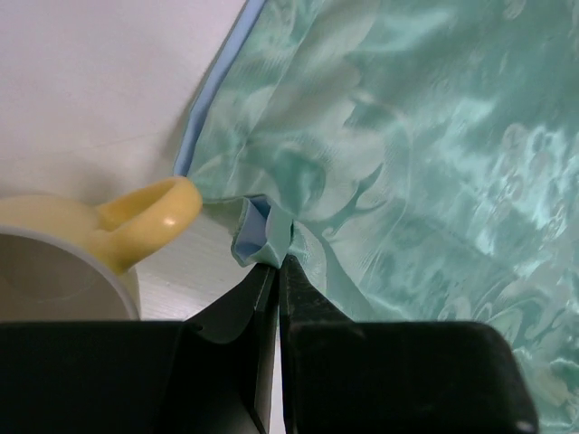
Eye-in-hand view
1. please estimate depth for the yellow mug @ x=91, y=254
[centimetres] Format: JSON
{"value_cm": 11.3}
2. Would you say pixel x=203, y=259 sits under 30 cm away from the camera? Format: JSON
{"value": true}
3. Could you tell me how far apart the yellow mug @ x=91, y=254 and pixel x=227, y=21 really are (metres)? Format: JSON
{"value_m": 0.149}
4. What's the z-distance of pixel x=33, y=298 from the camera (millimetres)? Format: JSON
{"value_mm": 185}
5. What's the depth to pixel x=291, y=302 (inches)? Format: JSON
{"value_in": 3.6}
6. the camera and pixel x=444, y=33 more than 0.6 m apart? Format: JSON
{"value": false}
